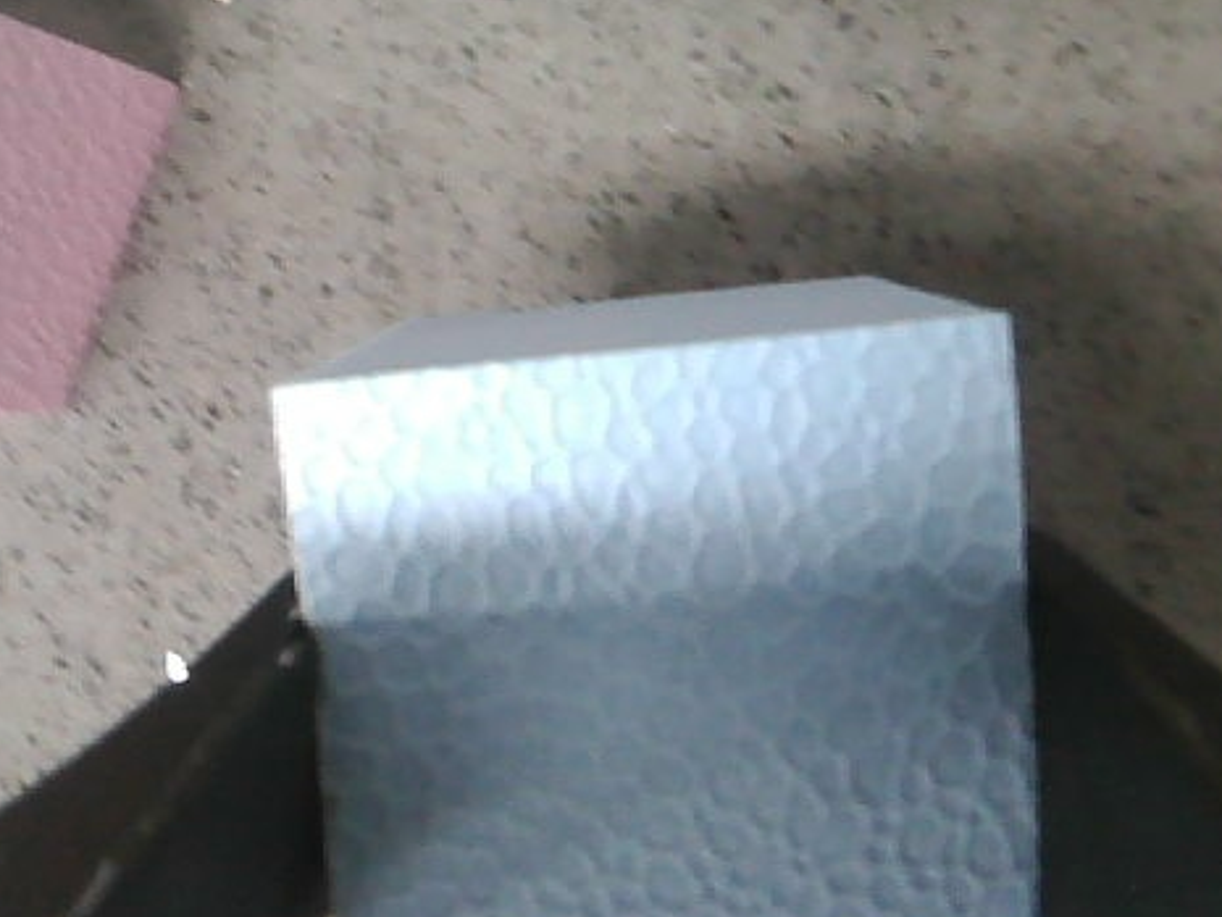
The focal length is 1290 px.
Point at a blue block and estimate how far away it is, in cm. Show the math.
Location: (663, 605)
Endpoints: (318, 643), (1027, 610)
Size in pixels = √((1027 − 318)² + (643 − 610)²) = 710 px
Real size ≈ 5.5 cm
Distance from the camera = focal length × real size ÷ size in pixels = 1290 × 5.5 ÷ 710 = 10.0 cm
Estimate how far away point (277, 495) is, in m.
0.215
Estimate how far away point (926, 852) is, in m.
0.107
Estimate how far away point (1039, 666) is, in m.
0.101
